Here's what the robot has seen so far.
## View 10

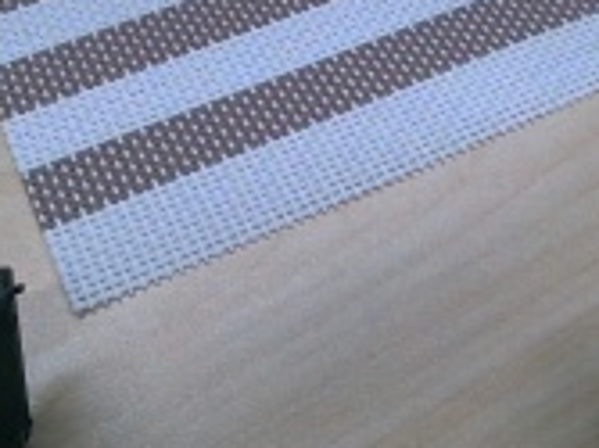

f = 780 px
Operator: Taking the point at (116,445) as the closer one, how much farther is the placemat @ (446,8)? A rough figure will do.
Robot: 0.04m more distance.
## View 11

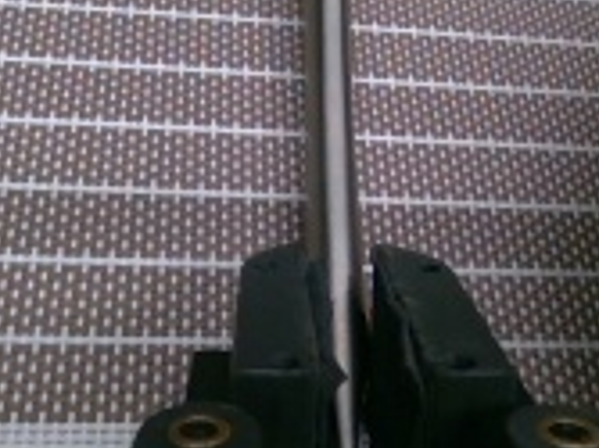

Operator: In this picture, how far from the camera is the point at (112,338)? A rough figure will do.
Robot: Estimated at 0.11m.
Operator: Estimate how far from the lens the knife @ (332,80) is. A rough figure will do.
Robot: I'd say 0.13m.
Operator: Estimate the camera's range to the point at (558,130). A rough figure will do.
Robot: 0.14m from the camera.
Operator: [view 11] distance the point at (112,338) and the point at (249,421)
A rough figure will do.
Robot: Straight line: 0.05m.
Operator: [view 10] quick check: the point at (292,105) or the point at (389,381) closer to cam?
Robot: The point at (389,381) is nearer the lens.
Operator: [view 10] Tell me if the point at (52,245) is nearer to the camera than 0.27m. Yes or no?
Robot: yes
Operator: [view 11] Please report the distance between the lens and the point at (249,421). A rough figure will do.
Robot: I'd estimate 0.07m.
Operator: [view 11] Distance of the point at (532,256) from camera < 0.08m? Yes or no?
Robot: no
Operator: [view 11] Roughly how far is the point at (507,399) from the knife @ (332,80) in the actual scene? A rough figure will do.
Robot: 0.07m or so.
